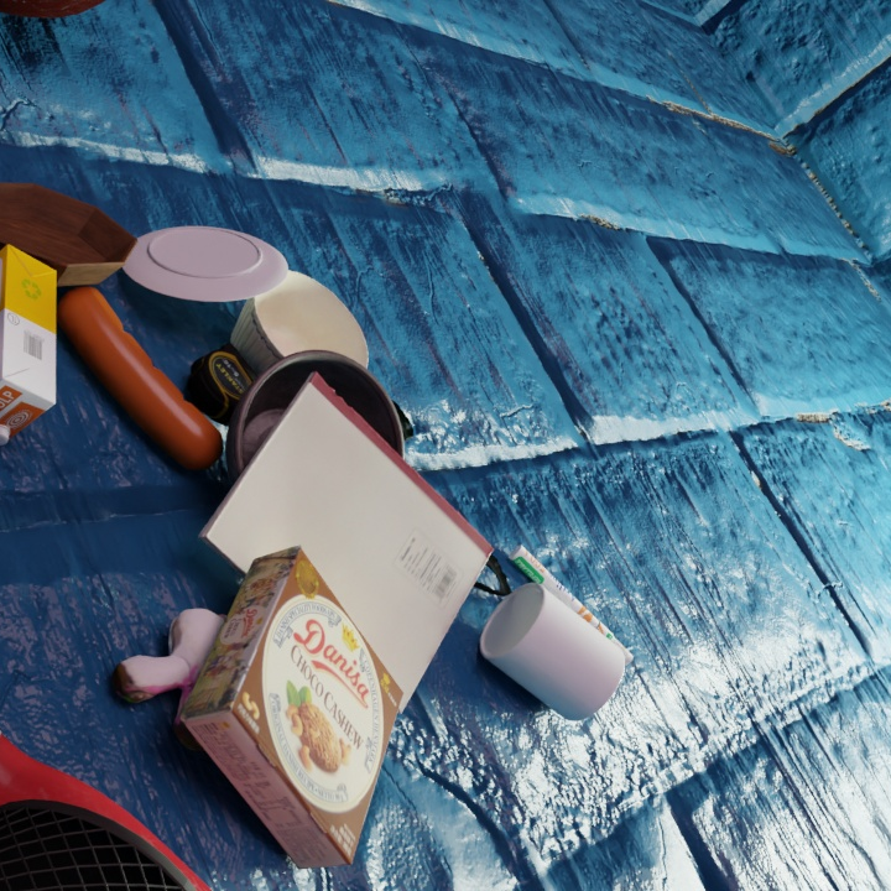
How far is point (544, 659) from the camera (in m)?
0.899
